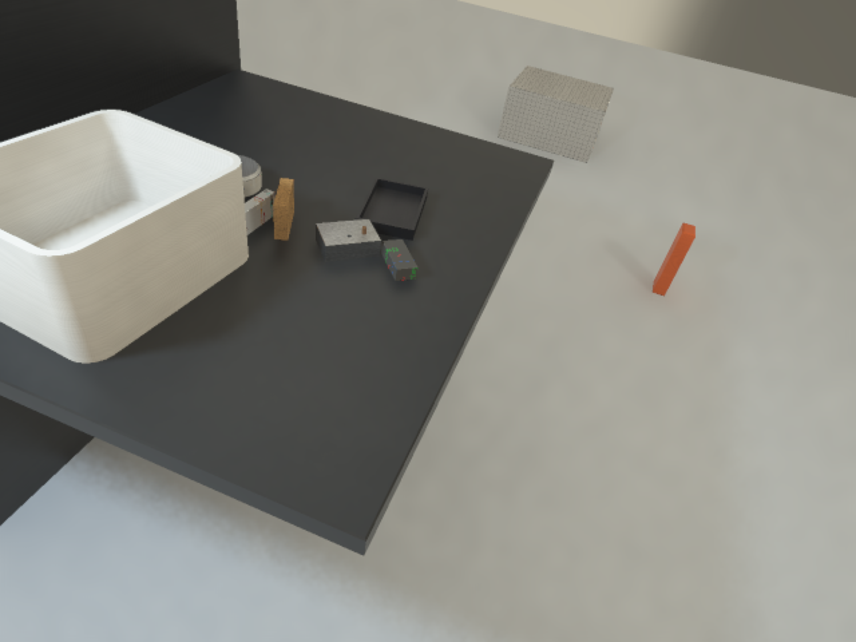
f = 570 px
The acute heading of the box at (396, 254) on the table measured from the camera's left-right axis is 70 deg.
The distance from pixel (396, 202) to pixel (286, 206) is 21 cm.
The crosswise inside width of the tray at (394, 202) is 8 cm.
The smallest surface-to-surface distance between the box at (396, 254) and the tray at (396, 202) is 3 cm.
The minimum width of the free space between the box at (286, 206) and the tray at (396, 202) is 9 cm.
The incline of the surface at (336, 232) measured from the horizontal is 0 deg.
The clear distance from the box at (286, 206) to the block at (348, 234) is 4 cm.
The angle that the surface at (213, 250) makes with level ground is 90 deg.
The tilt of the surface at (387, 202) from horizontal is 0 deg.
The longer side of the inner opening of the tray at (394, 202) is 13 cm.
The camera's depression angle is 41 deg.
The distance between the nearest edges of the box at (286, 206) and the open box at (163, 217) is 4 cm.
